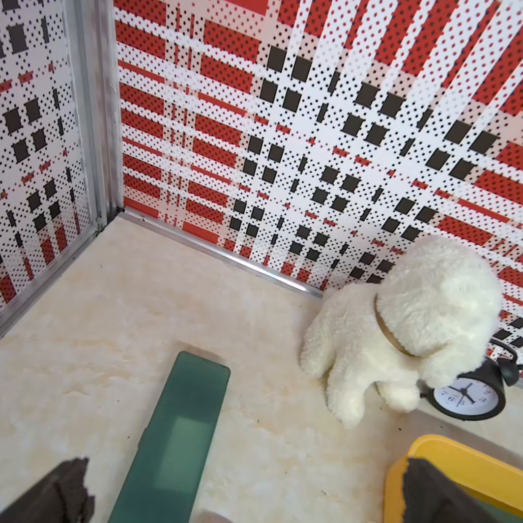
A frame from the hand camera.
1. Robot self-check: advance 80 millimetres in gripper direction; still short of the loose dark green case near (168, 457)?
yes
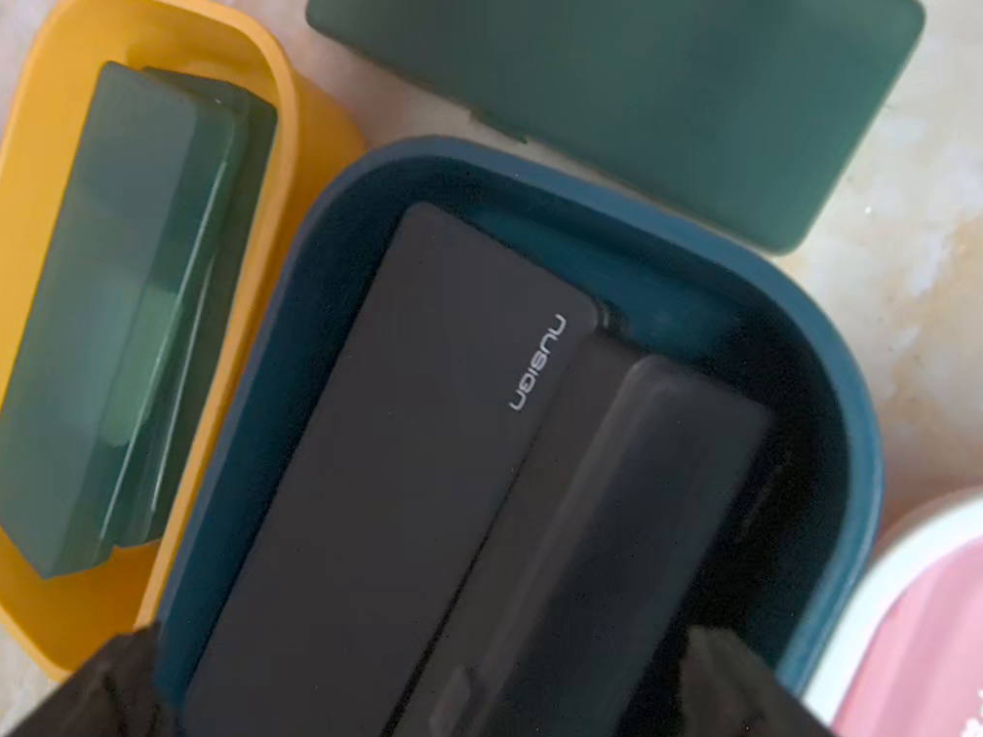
2. Robot self-check: advance 35 millimetres in gripper direction; still short of the tilted black case near (581, 581)?
yes
